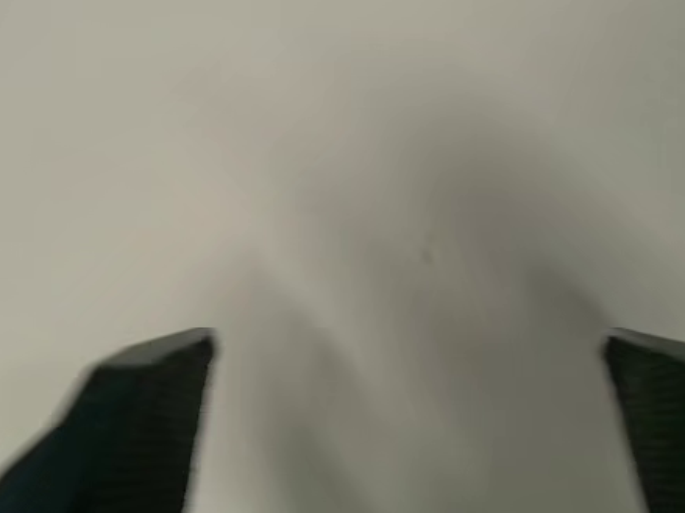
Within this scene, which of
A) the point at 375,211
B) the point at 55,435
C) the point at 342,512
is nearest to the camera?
the point at 55,435

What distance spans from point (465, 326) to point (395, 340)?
1.7 cm

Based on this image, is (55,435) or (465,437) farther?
(465,437)

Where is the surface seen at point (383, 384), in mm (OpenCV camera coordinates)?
(9, 30, 142)

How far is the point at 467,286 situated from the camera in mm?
150

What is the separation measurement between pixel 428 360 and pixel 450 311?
0.01 meters

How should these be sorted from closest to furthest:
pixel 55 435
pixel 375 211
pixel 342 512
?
pixel 55 435 < pixel 342 512 < pixel 375 211

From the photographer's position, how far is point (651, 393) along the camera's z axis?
0.277ft

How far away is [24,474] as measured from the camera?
0.06m

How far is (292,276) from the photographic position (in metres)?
0.15

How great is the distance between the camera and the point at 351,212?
0.522ft

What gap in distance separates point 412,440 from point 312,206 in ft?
0.21

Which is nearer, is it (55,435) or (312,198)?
(55,435)

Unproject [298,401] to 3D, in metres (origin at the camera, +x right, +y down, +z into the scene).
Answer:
(-0.010, 0.033, 0.140)

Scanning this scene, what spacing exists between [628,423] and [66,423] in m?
0.08

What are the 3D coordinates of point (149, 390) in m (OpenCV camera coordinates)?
(-0.023, 0.016, 0.073)

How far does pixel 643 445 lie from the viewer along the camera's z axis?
0.09 m

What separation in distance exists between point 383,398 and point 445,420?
0.60 inches

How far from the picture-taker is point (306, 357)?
0.475 feet

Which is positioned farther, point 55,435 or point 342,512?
point 342,512

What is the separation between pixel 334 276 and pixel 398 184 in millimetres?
30

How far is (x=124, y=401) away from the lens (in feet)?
0.22

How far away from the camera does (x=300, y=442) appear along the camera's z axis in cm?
13.6
